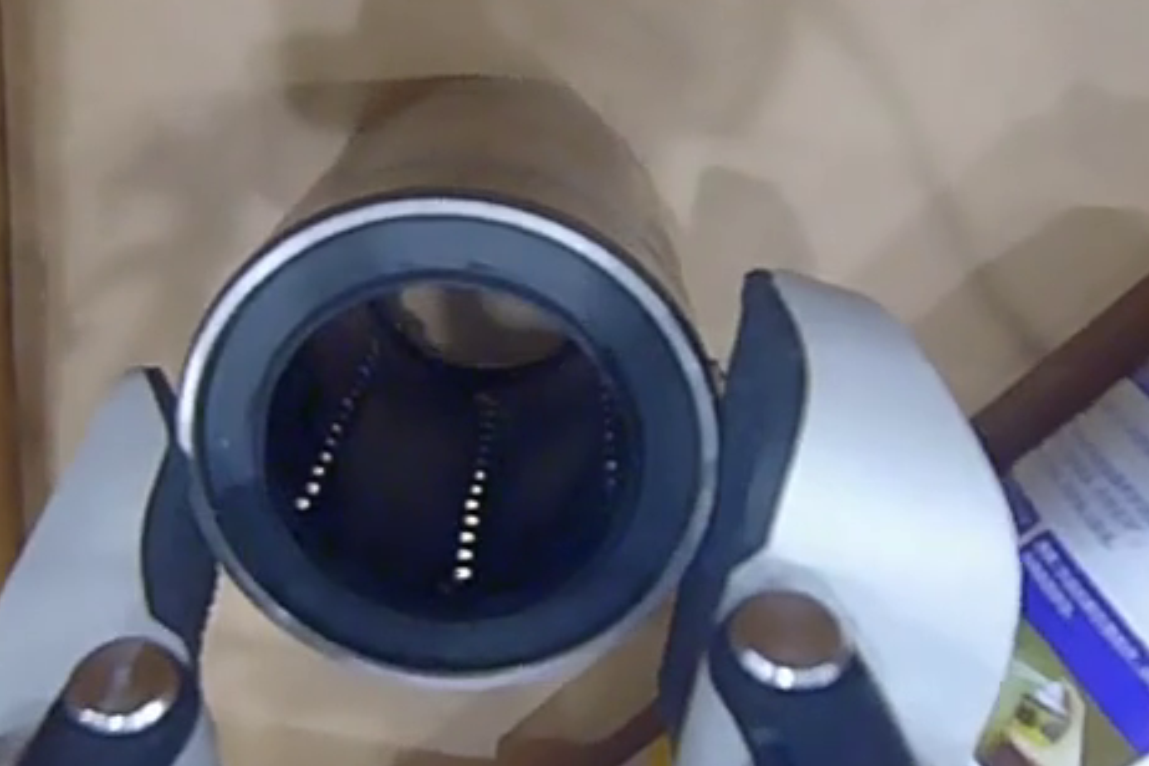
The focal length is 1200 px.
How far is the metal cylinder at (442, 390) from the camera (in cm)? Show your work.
Physical size ~ 4.6 cm
Edge pixels: (193, 465), (684, 319)
Size in pixels = sqrt((684 - 193)**2 + (465 - 319)**2) = 512 px
Distance = focal length * physical size / size in pixels = 1200 * 4.6 / 512 = 10.8 cm
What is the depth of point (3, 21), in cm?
17.0
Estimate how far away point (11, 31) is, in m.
0.171
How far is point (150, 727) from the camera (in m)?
0.087
